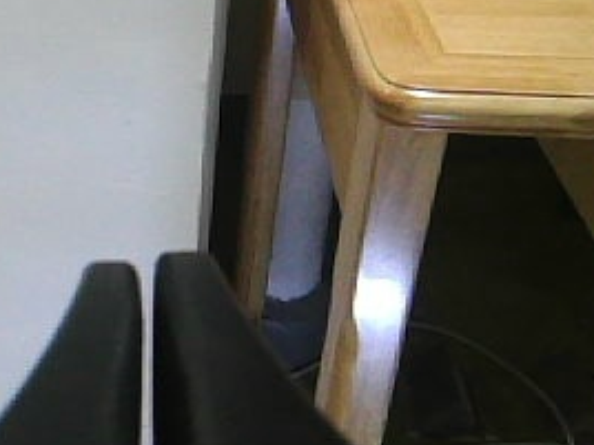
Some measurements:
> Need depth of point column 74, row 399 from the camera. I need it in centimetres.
9 centimetres
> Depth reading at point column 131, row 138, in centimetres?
90 centimetres
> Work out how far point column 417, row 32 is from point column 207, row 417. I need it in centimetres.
55 centimetres
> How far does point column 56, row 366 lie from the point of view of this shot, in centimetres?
9 centimetres
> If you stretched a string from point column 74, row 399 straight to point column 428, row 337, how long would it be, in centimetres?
143 centimetres
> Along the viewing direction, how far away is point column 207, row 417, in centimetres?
9 centimetres
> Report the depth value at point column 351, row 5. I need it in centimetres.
64 centimetres
